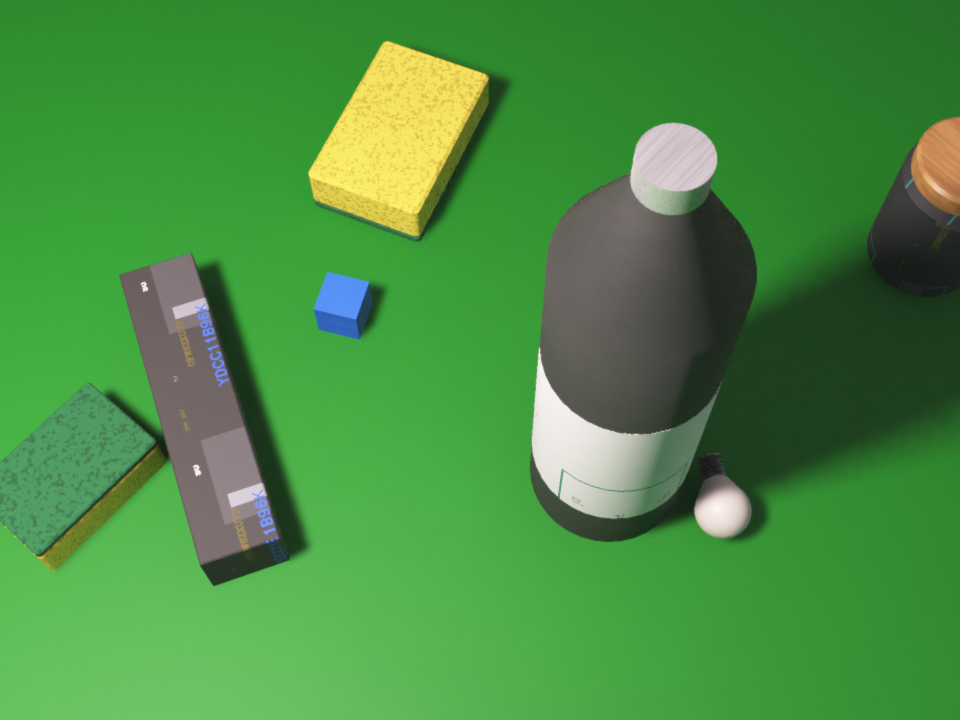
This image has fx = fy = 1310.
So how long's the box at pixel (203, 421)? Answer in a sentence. It's about 0.191 meters long.
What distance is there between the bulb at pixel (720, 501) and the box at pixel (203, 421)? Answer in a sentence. I get 0.288 meters.
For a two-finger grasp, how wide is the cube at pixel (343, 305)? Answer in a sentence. It measures about 0.031 meters.
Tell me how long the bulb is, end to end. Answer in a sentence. I make the bulb about 0.042 meters.
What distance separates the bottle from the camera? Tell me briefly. About 0.525 meters from the camera.
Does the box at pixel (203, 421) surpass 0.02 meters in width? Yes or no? Yes.
